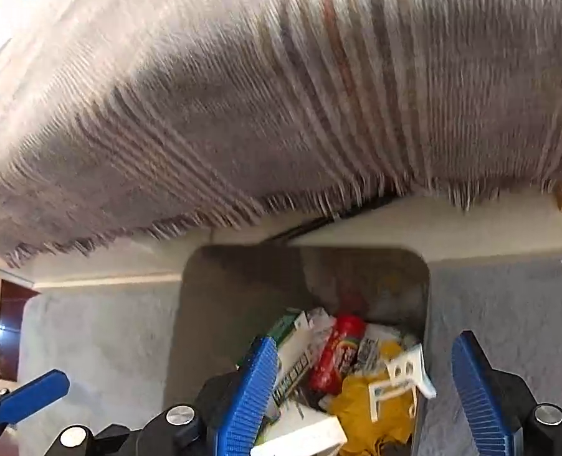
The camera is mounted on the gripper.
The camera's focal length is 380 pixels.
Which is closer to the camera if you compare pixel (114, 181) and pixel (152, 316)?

pixel (114, 181)

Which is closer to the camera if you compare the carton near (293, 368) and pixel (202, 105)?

pixel (202, 105)

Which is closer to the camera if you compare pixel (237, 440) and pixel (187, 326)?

pixel (237, 440)

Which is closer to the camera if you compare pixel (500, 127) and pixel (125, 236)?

pixel (500, 127)

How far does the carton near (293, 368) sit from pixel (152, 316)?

about 33.5 cm

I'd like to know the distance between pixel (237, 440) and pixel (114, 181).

about 19.9 cm

